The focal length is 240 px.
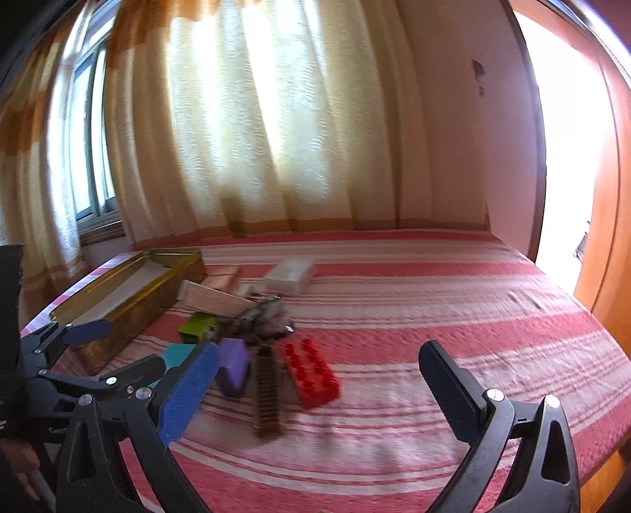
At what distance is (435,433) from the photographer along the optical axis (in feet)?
0.435

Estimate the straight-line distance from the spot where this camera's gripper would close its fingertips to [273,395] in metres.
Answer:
0.083

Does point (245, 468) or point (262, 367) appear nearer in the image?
point (245, 468)

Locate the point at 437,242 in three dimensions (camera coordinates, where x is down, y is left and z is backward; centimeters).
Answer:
(-6.3, -25.6, -47.1)

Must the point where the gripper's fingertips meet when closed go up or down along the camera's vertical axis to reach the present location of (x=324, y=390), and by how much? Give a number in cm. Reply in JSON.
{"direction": "down", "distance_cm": 5.2}

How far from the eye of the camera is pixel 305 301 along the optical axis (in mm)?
317

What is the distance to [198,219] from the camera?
0.585 metres

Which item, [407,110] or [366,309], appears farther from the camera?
[407,110]

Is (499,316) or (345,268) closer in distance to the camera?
(499,316)

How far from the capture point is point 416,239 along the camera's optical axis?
19.43 inches

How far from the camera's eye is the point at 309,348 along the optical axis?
20.9 cm

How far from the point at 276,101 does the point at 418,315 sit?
1.706 feet

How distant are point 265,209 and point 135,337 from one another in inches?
16.13

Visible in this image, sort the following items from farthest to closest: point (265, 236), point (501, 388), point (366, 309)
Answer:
1. point (265, 236)
2. point (366, 309)
3. point (501, 388)

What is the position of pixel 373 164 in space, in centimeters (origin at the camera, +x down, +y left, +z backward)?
(-23.9, -12.3, -49.2)

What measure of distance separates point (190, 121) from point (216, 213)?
258 mm

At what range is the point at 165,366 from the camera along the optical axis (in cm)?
13.6

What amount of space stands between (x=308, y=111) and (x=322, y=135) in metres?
0.062

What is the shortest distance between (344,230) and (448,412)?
1.732 ft

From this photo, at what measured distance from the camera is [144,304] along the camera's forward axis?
10.70 inches

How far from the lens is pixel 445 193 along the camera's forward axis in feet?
1.633

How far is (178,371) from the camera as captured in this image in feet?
0.252

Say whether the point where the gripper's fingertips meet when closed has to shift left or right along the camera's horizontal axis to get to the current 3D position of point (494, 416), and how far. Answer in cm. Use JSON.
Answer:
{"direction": "right", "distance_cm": 5.4}

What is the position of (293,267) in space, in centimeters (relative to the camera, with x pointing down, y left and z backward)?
(-0.6, 3.7, -35.8)

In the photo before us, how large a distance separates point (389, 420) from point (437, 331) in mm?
122

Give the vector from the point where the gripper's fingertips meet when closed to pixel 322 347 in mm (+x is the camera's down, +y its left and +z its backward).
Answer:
(40, -3, -107)

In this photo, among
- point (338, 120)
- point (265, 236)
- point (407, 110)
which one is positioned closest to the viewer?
point (407, 110)
